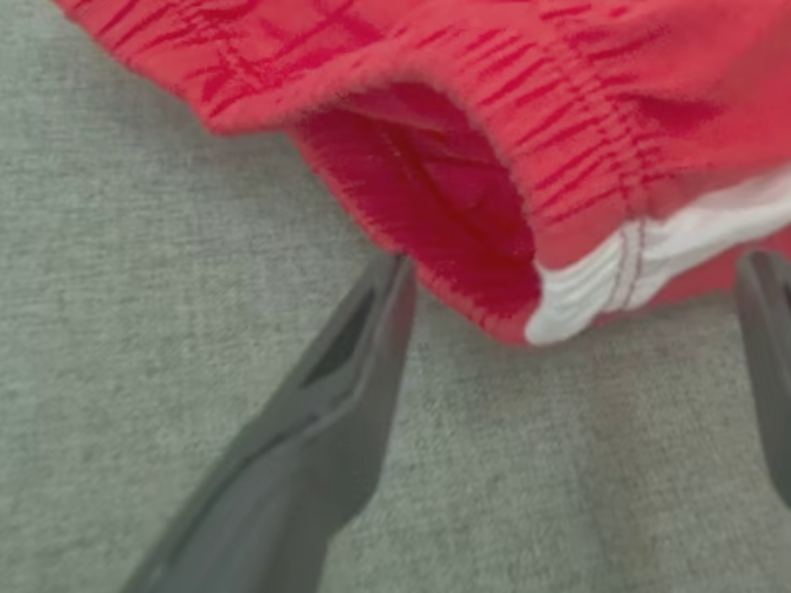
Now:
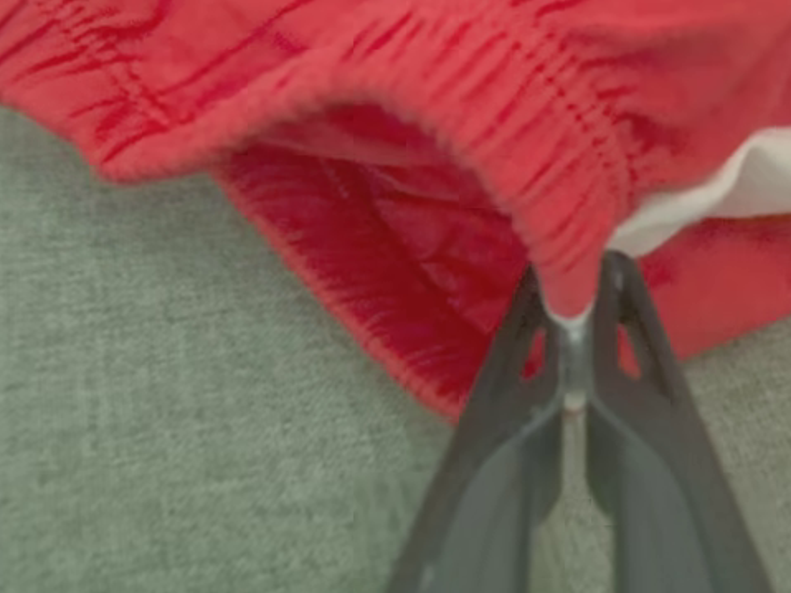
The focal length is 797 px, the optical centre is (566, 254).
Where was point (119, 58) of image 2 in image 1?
[221, 35]
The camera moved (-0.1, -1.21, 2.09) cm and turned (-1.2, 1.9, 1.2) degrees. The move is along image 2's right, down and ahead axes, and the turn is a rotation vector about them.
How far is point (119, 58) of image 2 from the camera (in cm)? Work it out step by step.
Same point in image 1: (221, 35)
Lens distortion: small
Corrected for the turn = (221, 35) rotated by (1.2, -1.9, -1.2) degrees = (182, 21)
Disparity in x = 182 - 119 = 63 px
Pixels from centre = 182 - 566 = -384 px
Depth = (focal length · move right - pixels from centre · move ahead) / disparity = (797 · (-0.1) - (-384) · 2.09) / 63 = (-79.7 - (-802.56)) / 63 = 722.86 / 63 = 11.5 cm
